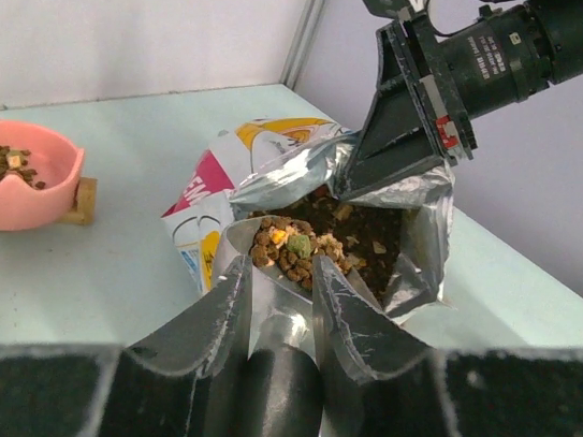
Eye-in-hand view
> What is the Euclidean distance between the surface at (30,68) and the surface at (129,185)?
Approximately 21.9 cm.
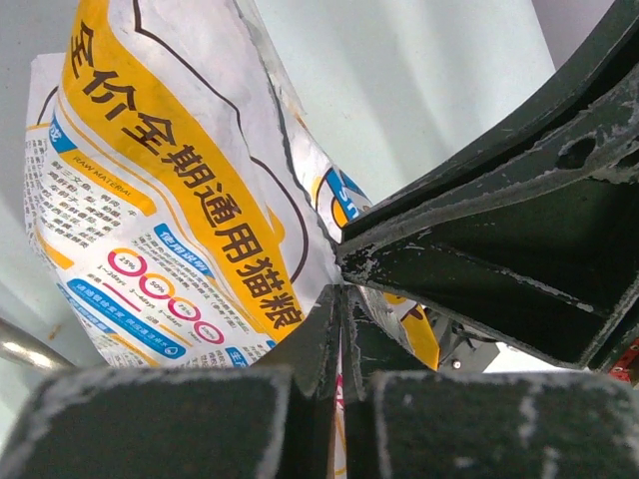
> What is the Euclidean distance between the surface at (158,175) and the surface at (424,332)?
Approximately 16.7 cm.
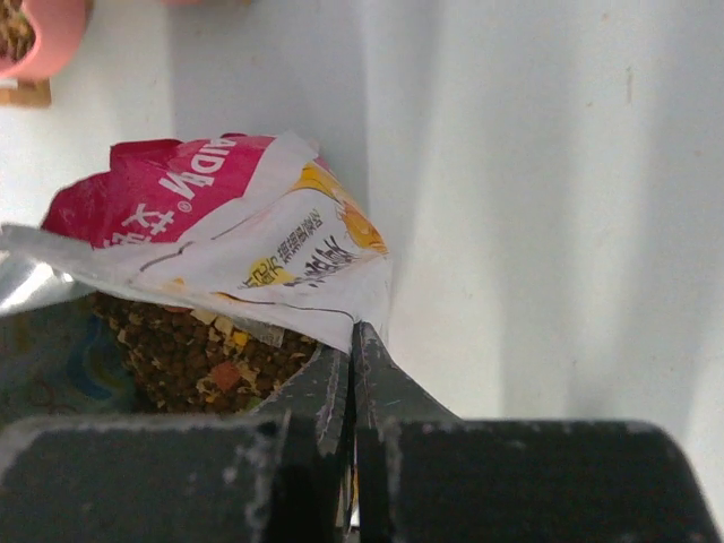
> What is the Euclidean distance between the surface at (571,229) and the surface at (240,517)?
Approximately 39.3 cm.
